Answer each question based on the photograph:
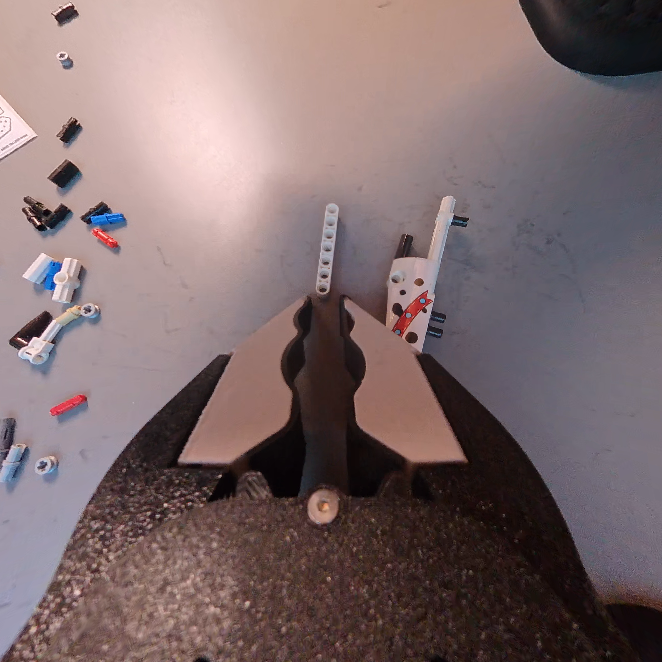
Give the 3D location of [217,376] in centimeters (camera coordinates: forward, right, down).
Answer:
(8.7, -3.6, 1.4)

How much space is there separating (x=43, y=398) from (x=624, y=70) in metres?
0.41

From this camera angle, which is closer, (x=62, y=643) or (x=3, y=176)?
(x=62, y=643)

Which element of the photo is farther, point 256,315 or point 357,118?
point 357,118

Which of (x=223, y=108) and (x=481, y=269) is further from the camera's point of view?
(x=223, y=108)

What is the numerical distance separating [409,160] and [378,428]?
0.567 feet

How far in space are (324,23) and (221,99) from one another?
3.84 inches

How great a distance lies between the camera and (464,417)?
7.5cm

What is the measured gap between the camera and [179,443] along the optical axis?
0.07 m

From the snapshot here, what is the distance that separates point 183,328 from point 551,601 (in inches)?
6.44

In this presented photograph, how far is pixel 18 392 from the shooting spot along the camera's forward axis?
14.3cm

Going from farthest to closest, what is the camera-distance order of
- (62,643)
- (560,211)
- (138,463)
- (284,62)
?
1. (284,62)
2. (560,211)
3. (138,463)
4. (62,643)

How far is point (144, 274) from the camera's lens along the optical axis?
158mm

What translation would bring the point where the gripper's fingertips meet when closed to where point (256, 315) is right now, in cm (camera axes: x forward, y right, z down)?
(0.1, -4.1, 0.6)

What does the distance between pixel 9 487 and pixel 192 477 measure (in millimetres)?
150

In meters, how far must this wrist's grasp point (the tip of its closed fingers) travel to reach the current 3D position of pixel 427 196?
0.09

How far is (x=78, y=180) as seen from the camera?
17.1 cm

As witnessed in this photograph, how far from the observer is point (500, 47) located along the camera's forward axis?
0.20 metres

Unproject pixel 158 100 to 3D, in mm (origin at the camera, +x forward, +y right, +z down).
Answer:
(185, -115, -154)

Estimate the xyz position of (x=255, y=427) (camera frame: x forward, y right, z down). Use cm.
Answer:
(7.1, -1.9, 2.5)

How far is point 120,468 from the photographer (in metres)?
0.06

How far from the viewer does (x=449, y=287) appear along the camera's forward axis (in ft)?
0.52

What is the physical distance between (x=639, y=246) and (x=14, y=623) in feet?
1.20

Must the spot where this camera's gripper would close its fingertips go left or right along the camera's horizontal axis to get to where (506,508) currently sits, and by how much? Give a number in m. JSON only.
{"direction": "right", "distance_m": 0.035}

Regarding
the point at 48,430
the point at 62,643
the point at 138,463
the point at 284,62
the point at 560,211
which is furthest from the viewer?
the point at 284,62

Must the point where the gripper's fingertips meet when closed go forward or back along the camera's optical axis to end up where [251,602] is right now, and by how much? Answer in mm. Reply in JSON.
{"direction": "back", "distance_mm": 112}

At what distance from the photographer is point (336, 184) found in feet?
0.56
